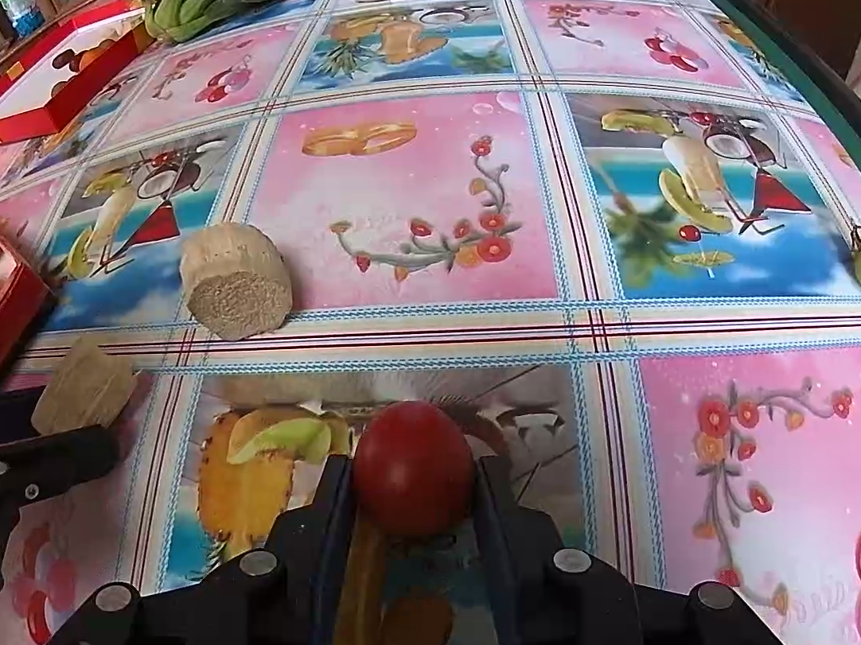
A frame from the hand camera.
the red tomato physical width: 3 centimeters
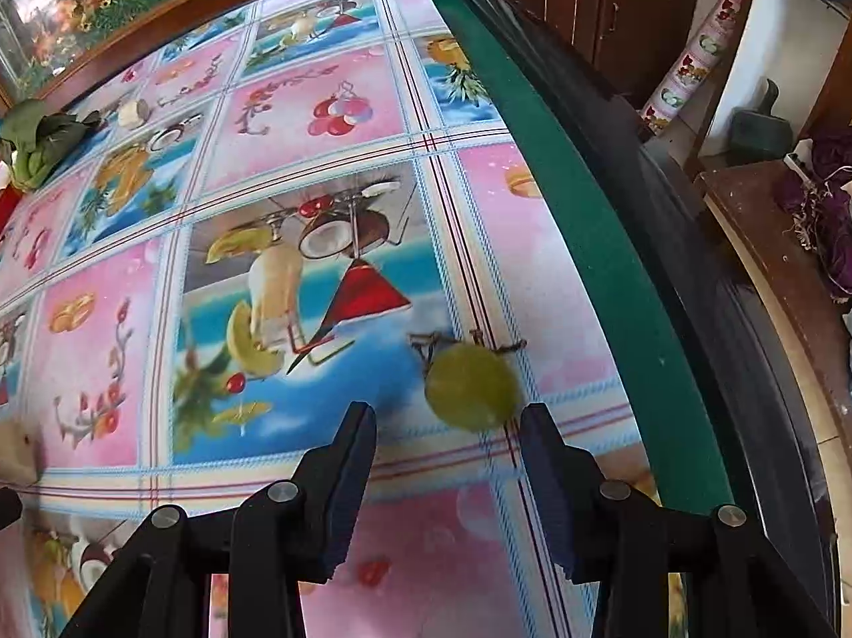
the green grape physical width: 3 centimeters
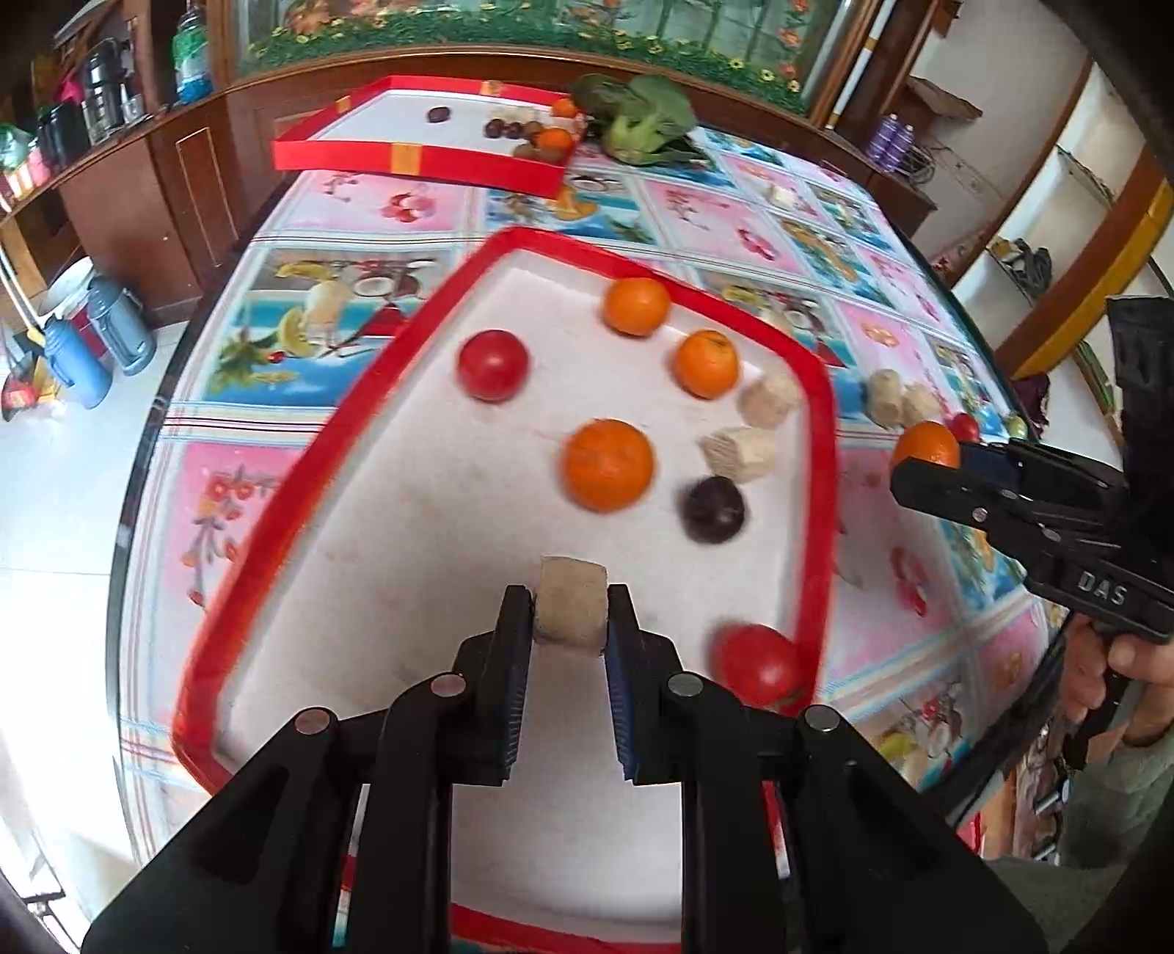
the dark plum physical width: 3 centimeters
